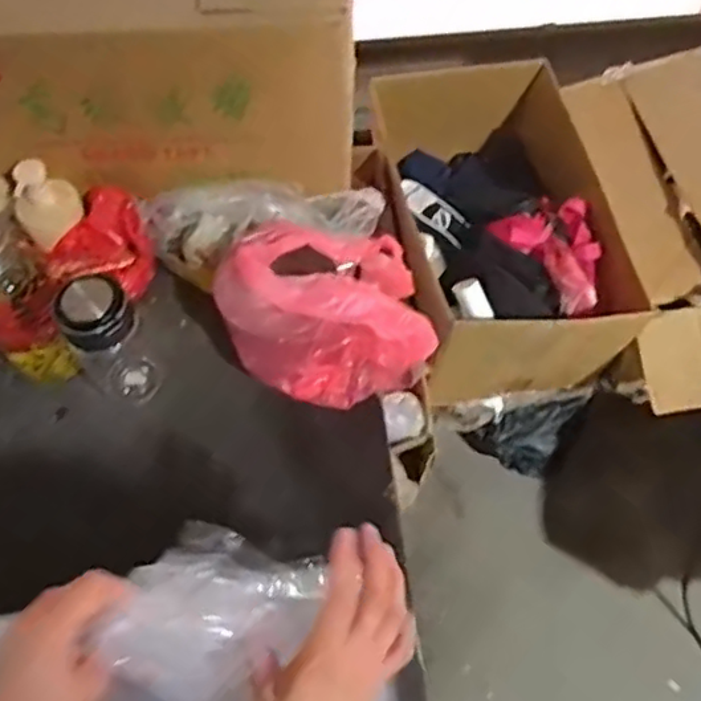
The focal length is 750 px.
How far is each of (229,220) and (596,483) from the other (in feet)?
4.222

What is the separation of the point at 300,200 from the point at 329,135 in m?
0.092

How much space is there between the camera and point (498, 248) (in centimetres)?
116.4

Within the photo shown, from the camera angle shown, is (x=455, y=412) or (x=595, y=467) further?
(x=595, y=467)

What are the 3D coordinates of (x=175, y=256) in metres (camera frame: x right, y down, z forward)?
(-0.222, -0.120, 0.952)

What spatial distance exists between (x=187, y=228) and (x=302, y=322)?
232 mm

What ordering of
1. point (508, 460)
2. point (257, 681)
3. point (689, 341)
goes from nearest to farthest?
point (257, 681) → point (689, 341) → point (508, 460)

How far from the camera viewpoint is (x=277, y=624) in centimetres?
53.5

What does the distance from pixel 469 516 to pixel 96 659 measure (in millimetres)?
1115

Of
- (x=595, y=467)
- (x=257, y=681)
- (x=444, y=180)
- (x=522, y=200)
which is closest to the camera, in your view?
(x=257, y=681)

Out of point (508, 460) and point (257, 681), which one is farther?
point (508, 460)

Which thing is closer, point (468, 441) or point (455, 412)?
point (455, 412)

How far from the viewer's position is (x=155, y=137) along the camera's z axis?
88.6cm

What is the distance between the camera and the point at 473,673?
1.427 meters

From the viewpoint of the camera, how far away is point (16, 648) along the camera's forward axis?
482 mm

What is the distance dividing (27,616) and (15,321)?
1.432ft

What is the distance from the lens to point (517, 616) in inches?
57.05

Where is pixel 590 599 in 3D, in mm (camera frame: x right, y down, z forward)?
(451, 468, 1440)

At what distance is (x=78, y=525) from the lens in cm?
85.7

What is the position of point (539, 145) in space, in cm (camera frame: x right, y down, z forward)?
(32.7, -35.5, 128.6)

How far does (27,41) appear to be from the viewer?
76.9 centimetres

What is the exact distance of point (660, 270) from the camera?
121.6 centimetres

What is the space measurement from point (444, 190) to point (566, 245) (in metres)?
0.276
